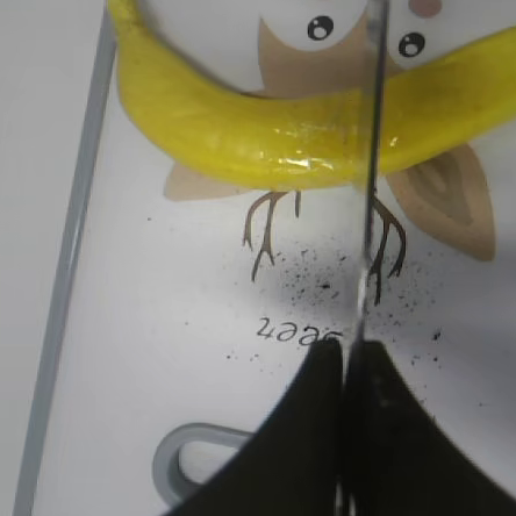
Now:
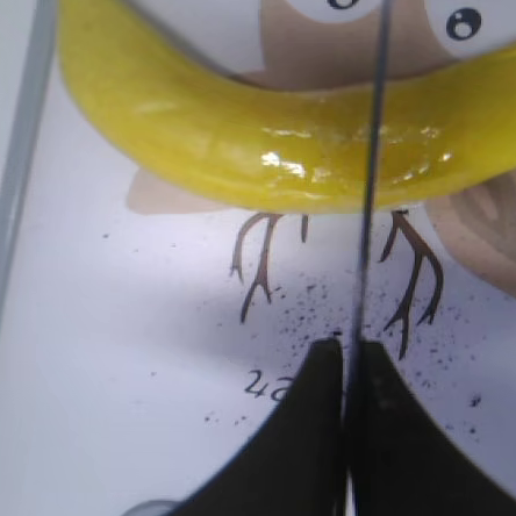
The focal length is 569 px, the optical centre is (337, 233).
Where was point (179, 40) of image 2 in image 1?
[199, 69]
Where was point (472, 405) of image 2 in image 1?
[434, 338]
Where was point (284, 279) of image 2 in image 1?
[283, 246]
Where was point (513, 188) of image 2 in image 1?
[455, 166]
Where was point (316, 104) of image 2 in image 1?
[299, 108]
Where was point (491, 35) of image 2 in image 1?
[431, 51]
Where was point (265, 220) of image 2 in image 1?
[267, 201]
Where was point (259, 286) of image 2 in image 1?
[265, 252]
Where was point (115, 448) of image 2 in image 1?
[159, 381]
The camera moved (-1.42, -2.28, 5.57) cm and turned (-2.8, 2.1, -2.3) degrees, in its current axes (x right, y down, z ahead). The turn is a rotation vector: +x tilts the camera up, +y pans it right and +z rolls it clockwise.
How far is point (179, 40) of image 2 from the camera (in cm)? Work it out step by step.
Match in image 1: (199, 69)
Lens distortion: small
Corrected for the turn = (199, 69) rotated by (2.8, -2.1, 2.3) degrees = (182, 31)
Shift in y = 31 - 40 = -9 px, too small to triangulate
Depth by eye: about 17.9 cm
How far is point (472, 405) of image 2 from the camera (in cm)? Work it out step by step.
Match in image 1: (434, 338)
Lens distortion: small
Corrected for the turn = (434, 338) rotated by (2.8, -2.1, 2.3) degrees = (408, 312)
Shift in y = 312 - 405 = -93 px
Pixels from centre = 312 - 233 = 79 px
Depth = (focal length * move down - pixels from centre * move ahead) / shift = (569 * (-2.28) - 79 * 5.57) / (-93) = (-1297.32 - 440.03) / (-93) = -1737.35 / (-93) = 18.7 cm
